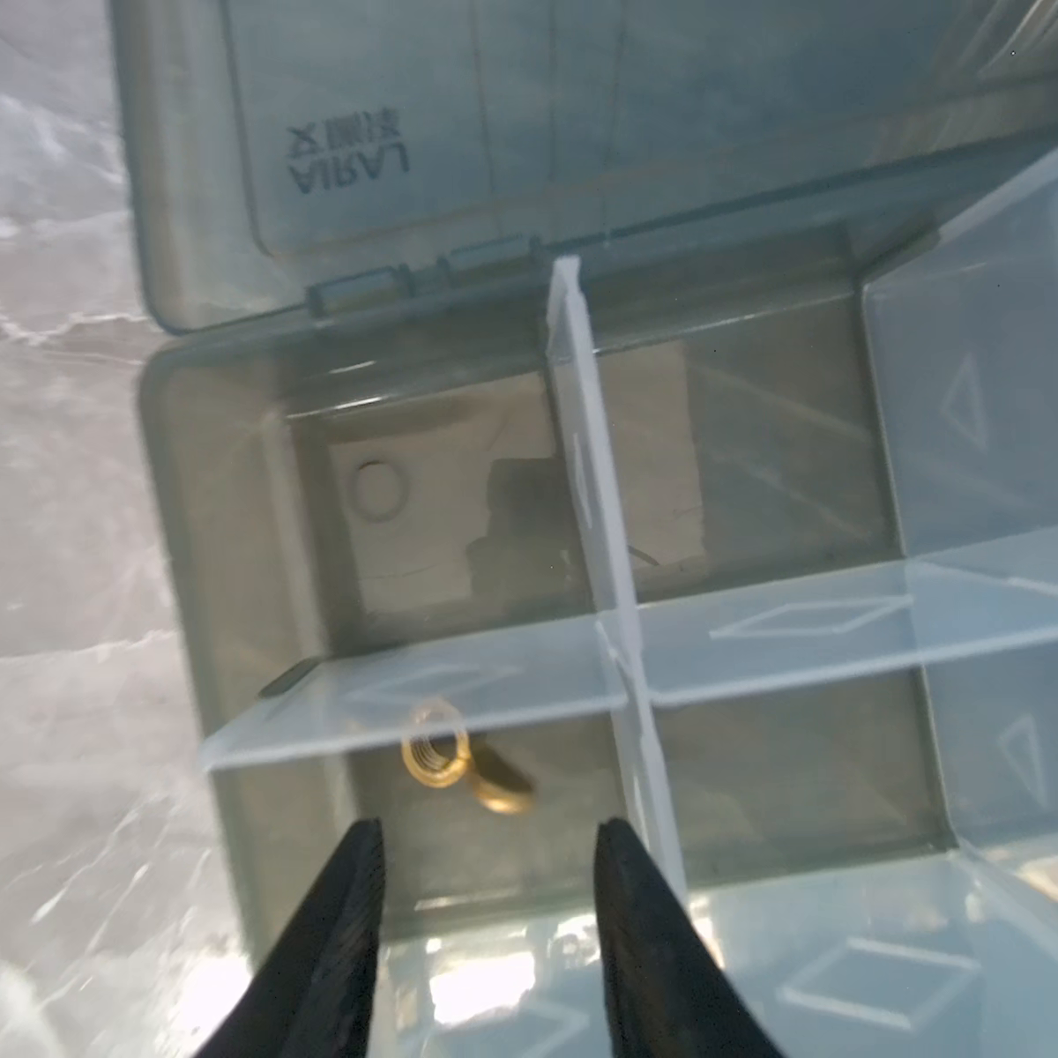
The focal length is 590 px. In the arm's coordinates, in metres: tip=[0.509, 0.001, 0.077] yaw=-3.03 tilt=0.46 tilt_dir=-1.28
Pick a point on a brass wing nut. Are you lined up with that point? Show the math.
Brass wing nut: pixel (466, 765)
Where the gripper would land: (502, 730)
Error right in the picture: about -0.009 m
Error up in the picture: about -0.008 m
Picture right, in the arm's axes = (cos(yaw), sin(yaw)) = (cos(-3.03), sin(-3.03)) = (-0.994, -0.111)
Picture up, in the arm's axes = (-sin(yaw), cos(yaw)) = (0.111, -0.994)
Move = error right * picture right + error up * picture up = -0.009 * (-0.994, -0.111) + (-0.008) * (0.111, -0.994) = (0.008, 0.009) m
Target = tip + move = (0.509, 0.001) + (0.008, 0.009) = (0.517, 0.010) m
Distance to move = sqrt(0.008^2 + 0.009^2) = 0.012 m
Lined up (within 0.02 m)? 0.012 < 0.02, so yes
